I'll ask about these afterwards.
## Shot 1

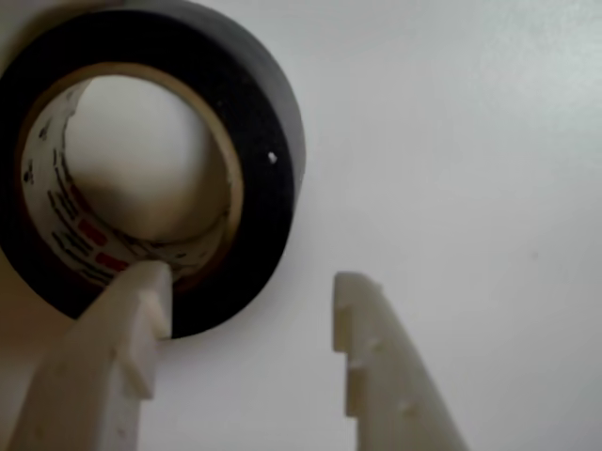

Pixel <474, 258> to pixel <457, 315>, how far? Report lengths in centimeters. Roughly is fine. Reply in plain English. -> Around 4 centimeters.
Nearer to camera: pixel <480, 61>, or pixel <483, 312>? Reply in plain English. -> Pixel <480, 61> is closer.
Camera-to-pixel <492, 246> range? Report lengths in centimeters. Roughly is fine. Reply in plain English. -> Its depth is about 12 centimeters.
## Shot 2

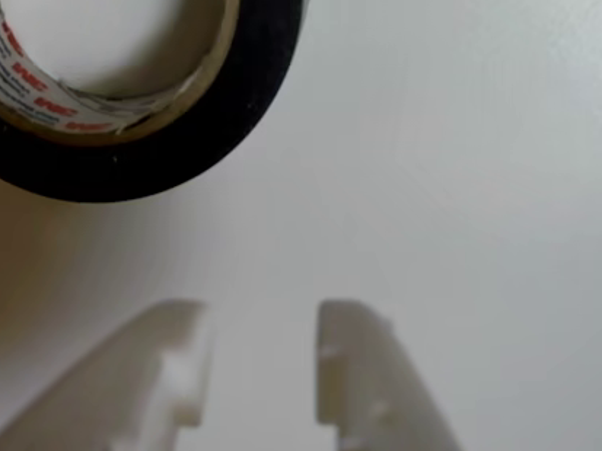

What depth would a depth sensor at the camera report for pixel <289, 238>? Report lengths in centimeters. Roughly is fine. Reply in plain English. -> Maybe 15 centimeters.
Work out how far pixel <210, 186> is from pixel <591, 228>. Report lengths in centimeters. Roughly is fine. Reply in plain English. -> Close to 16 centimeters.
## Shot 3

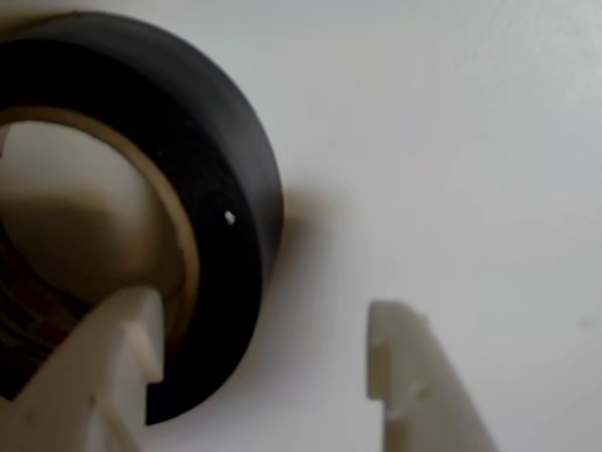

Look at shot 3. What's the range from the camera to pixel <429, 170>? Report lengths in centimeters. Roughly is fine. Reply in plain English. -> Approximately 11 centimeters.
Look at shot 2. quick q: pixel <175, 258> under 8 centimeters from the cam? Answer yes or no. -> No
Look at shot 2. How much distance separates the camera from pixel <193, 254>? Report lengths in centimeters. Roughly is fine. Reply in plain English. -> That's 14 centimeters.
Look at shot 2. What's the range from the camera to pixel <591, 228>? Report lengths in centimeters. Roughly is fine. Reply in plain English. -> Its depth is about 16 centimeters.
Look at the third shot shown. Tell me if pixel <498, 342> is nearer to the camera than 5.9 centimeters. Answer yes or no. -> No
